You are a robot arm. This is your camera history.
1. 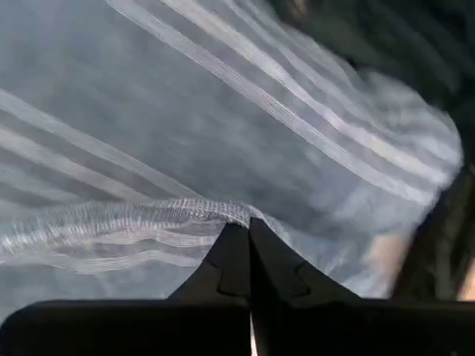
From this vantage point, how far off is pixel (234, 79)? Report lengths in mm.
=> The camera is 164 mm from pixel (234, 79).
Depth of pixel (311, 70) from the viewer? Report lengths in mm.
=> That's 183 mm.
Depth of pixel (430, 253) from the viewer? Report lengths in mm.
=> It's 282 mm away.
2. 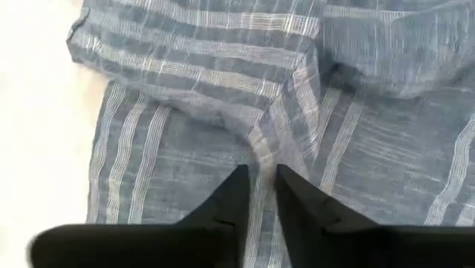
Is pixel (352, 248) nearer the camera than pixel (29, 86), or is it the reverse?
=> Closer: pixel (352, 248)
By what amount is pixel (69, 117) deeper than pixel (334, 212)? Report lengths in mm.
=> Roughly 82 mm.
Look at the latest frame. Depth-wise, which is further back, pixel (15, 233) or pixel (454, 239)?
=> The more distant is pixel (15, 233).
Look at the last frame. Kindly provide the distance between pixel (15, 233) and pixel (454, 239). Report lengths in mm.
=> It comes to 214 mm.
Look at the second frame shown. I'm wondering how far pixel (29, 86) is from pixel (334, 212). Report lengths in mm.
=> I get 183 mm.
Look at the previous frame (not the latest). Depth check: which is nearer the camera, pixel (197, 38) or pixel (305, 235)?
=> pixel (197, 38)
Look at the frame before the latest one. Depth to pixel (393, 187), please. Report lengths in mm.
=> About 208 mm.
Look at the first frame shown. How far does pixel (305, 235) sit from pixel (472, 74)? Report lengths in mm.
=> Roughly 146 mm in a straight line.
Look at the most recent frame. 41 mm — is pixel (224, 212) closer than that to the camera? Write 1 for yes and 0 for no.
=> 0
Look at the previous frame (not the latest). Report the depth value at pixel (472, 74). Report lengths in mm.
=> Close to 212 mm.
